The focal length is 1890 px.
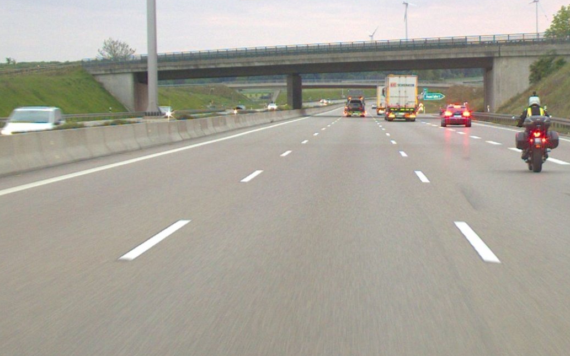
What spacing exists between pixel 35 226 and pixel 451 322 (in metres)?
10.4

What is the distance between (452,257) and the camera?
1836 cm

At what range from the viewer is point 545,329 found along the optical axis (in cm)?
1261

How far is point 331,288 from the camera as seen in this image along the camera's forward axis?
15.4 m

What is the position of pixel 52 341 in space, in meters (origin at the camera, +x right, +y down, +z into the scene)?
(-1.47, 1.03, 12.04)

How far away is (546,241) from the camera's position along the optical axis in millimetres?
20475

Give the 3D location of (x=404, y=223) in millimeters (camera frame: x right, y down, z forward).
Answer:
(1472, 558, 23223)

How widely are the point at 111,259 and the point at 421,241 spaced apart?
12.0 ft

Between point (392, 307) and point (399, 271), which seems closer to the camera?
point (392, 307)

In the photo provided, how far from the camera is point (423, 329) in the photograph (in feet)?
41.2

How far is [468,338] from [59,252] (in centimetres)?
766

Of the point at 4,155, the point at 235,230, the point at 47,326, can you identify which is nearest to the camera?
the point at 47,326

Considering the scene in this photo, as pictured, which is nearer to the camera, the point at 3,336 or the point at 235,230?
the point at 3,336

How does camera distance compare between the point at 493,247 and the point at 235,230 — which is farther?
the point at 235,230

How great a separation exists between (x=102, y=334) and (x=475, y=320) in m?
2.62

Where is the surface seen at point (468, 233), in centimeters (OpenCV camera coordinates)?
(208, 64, 2150)

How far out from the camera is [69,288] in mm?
15159

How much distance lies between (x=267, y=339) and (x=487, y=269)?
17.9 feet

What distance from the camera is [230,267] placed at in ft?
57.1

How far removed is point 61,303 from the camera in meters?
14.2

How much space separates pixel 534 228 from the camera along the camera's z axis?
74.5 ft

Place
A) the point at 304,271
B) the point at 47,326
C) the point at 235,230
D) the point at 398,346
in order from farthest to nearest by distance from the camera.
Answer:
the point at 235,230 → the point at 304,271 → the point at 47,326 → the point at 398,346

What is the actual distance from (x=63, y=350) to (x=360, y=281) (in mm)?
4764
